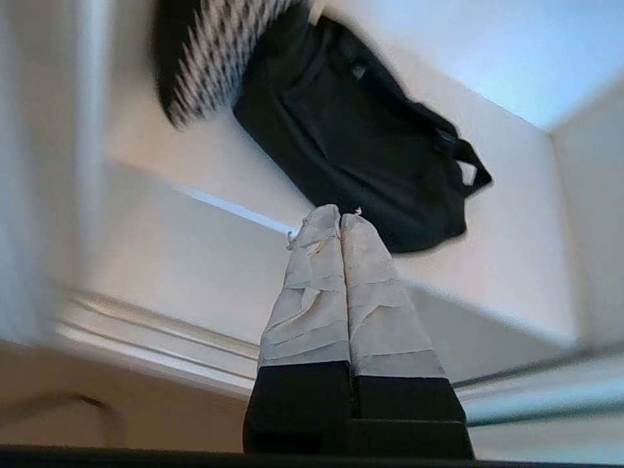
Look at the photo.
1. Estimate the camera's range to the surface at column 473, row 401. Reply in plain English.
In this image, the depth of the surface at column 473, row 401 is roughly 85.4 centimetres.
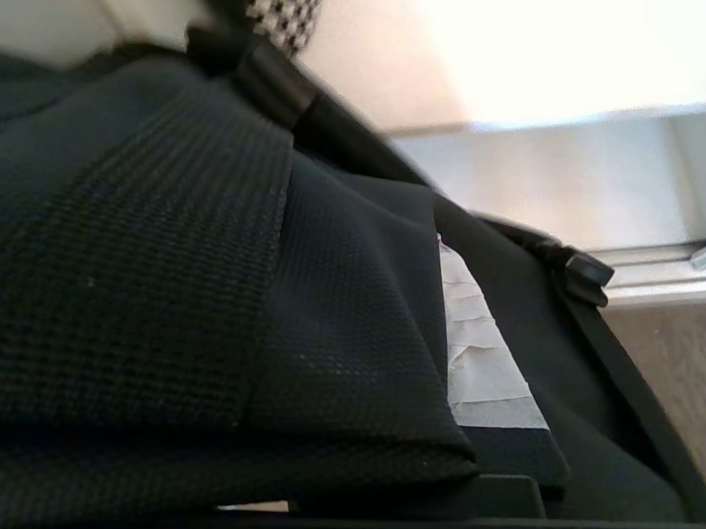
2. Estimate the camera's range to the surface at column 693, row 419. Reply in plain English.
In this image, the depth of the surface at column 693, row 419 is roughly 85.5 centimetres.
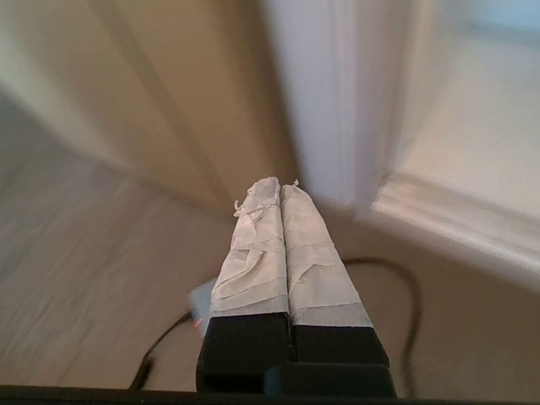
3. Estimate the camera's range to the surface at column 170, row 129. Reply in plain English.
In this image, the depth of the surface at column 170, row 129 is roughly 62.3 centimetres.
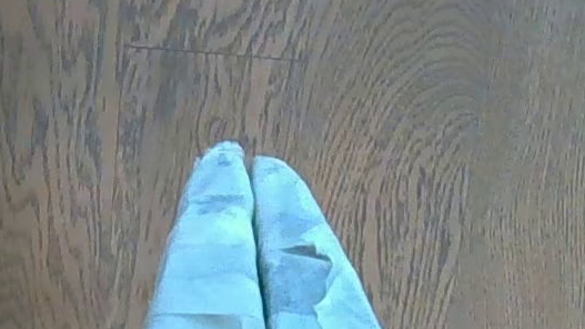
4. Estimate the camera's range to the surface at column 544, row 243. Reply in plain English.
In this image, the depth of the surface at column 544, row 243 is roughly 57.4 centimetres.
